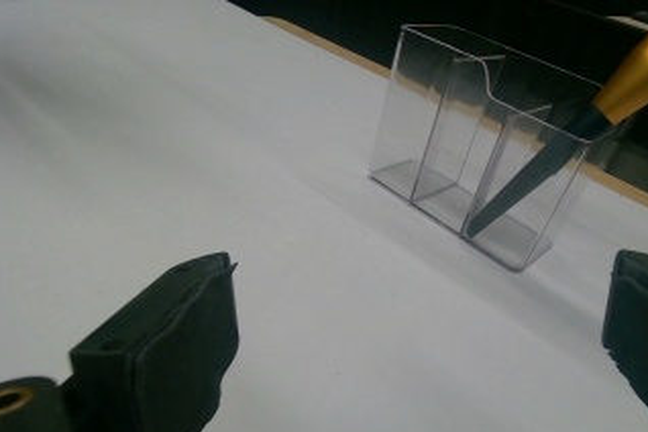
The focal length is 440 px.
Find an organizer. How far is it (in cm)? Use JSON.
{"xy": [479, 100], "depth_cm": 23.7}
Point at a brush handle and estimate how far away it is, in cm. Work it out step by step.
Position in the image: (591, 123)
Opposite edges: (467, 231), (602, 113)
Span in pixels = sqrt((602 - 467)**2 + (231 - 113)**2) = 179 px
Actual span ~ 9.6 cm
Distance from the camera = focal length * actual span / span in pixels = 440 * 9.6 / 179 = 23.6 cm
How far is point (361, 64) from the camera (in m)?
0.582
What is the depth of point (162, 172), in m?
0.261
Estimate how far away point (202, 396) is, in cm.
7.8
